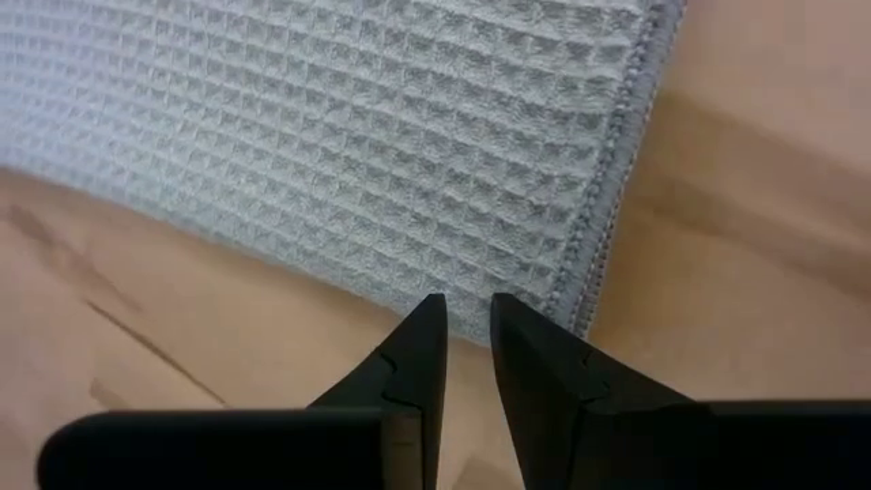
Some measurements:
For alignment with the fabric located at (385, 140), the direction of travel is left.
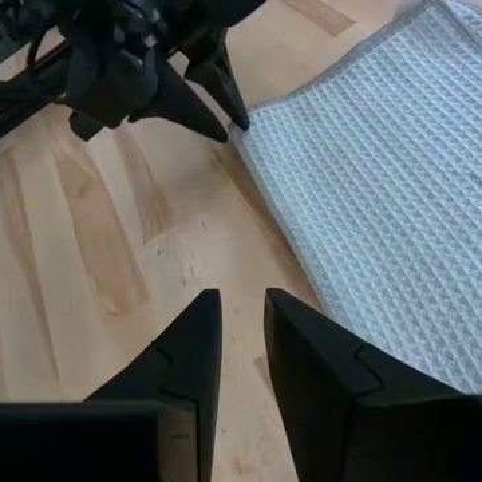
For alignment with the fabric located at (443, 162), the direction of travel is right.
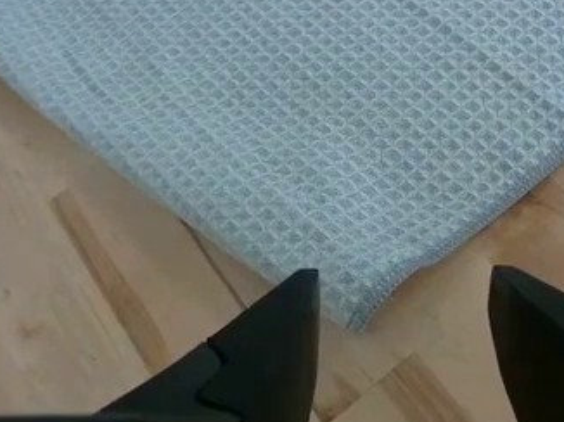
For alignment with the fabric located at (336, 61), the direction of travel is left.
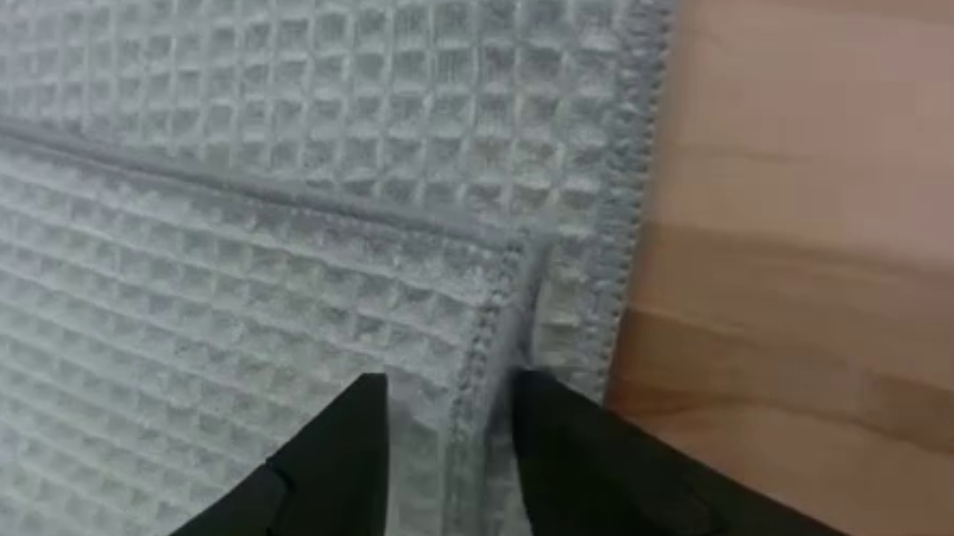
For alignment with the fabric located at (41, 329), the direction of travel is left.
